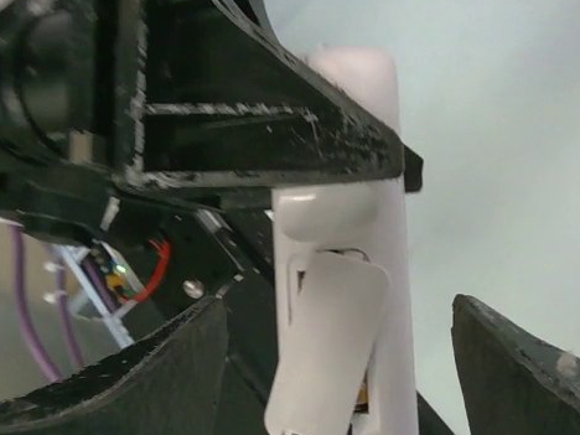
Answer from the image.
Q: Which is the more faraway one, point (x=40, y=320) or point (x=364, y=213)?
A: point (x=40, y=320)
Q: Range to point (x=540, y=31), in cm?
A: 38.6 centimeters
Q: Can you tell how far point (x=486, y=78) is from the camera, in cm?
A: 39.2 centimeters
